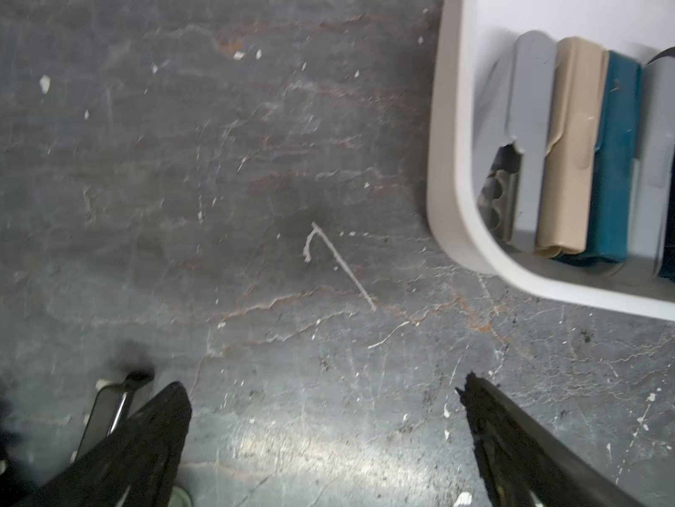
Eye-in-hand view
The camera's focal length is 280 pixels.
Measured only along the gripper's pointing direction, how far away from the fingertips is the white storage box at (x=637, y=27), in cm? 21.7 centimeters more.
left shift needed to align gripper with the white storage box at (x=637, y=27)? No
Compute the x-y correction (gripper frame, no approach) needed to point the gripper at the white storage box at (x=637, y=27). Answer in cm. It's 25.2 centimeters right and 13.0 centimeters up.
